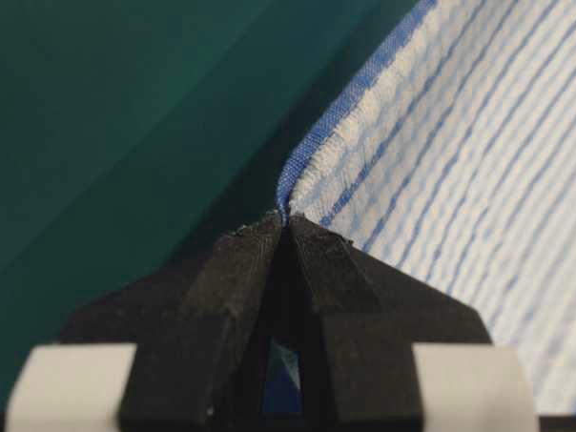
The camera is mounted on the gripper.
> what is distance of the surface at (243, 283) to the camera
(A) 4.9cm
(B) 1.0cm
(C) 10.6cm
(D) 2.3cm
(C) 10.6cm
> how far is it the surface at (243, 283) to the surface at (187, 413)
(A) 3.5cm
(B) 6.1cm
(A) 3.5cm
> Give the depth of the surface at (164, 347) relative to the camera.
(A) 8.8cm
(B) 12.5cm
(A) 8.8cm
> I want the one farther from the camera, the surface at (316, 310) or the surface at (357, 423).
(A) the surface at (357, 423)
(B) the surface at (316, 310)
(B) the surface at (316, 310)
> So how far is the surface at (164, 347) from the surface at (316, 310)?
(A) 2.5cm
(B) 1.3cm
(A) 2.5cm
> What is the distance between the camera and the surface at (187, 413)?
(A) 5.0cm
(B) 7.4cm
(B) 7.4cm
